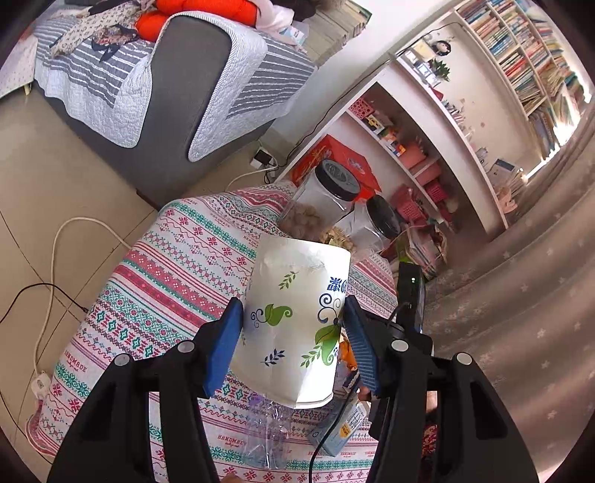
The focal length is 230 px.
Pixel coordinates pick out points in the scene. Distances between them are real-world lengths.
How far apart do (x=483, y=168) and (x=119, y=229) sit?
1.203 metres

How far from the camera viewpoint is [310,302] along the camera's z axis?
0.329ft

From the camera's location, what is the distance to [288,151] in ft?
3.791

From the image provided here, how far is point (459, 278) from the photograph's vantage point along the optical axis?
846 mm

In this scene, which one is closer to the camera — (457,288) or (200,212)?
(200,212)

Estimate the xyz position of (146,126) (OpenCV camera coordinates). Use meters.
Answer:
(-0.331, -0.269, 0.388)

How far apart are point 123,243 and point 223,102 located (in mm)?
418

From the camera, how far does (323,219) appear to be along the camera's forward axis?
43.1 cm

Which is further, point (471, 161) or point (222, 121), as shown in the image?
point (471, 161)

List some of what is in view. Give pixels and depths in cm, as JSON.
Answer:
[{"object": "flattened paper cup", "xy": [298, 316], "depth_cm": 9.9}, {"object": "tabletop", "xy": [179, 268], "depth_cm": 28.7}]

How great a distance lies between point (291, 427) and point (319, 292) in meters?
0.286

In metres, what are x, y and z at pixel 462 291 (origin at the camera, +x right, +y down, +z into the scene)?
(0.711, 0.191, 0.754)

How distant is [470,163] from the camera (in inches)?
25.66

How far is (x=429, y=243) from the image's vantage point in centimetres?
98.9

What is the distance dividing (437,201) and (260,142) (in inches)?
39.98

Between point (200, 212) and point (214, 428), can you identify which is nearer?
point (214, 428)

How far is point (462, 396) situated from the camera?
1.72 inches

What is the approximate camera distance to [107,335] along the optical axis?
18.0cm
